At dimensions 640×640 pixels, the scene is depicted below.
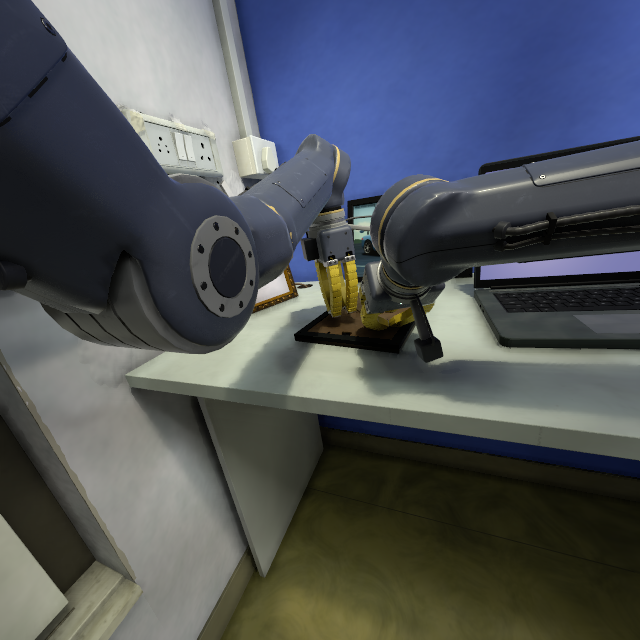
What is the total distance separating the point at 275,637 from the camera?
0.70 meters

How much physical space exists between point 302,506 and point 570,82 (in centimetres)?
137.5

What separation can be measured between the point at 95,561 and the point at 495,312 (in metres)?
0.89

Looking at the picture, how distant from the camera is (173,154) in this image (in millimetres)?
574

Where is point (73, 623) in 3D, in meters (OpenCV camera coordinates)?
(-0.411, 0.507, 0.473)

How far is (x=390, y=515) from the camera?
3.082 feet

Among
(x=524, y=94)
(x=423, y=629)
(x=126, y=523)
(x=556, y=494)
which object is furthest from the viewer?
(x=556, y=494)

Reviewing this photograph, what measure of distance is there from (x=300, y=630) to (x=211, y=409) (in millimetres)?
616

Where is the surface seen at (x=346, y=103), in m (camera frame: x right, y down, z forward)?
(0.071, -0.581, 0.761)

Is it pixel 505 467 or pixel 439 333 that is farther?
pixel 505 467

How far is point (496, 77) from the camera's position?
639 millimetres

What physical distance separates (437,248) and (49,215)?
0.791ft

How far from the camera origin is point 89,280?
119 millimetres

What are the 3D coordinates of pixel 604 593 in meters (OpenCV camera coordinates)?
(0.696, 0.670, 0.694)

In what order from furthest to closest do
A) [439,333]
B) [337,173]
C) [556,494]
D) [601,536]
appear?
[556,494]
[601,536]
[439,333]
[337,173]

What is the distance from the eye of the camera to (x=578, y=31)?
571mm

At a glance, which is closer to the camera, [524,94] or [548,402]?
[548,402]

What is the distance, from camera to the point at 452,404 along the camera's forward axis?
30.5 centimetres

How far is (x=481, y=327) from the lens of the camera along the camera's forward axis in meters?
0.47

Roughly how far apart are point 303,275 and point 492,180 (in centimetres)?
80.3

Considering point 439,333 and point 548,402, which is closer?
point 548,402

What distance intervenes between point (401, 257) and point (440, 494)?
3.439ft

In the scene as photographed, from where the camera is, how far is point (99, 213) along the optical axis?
0.11 m
